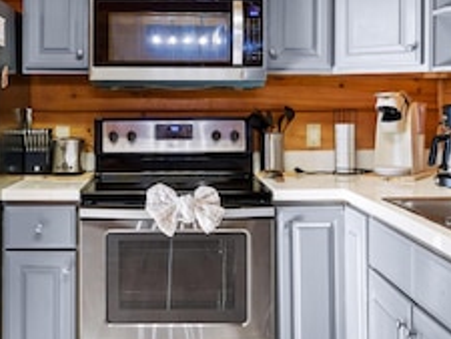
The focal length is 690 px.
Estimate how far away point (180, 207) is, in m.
2.643
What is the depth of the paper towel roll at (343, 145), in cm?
322.1
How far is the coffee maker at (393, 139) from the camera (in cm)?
308.2
